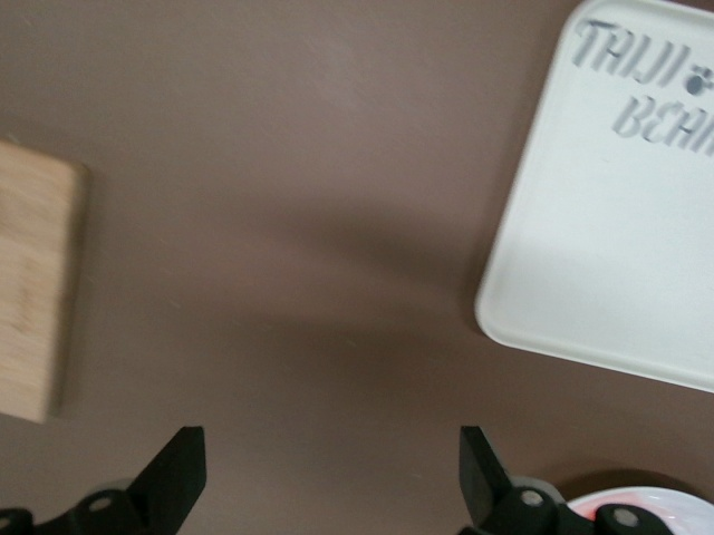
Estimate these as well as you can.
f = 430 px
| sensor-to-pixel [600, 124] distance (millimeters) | 321 |
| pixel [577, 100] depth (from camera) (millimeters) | 317 |
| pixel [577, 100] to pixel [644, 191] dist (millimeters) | 89 |
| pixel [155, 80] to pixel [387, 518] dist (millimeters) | 438 |
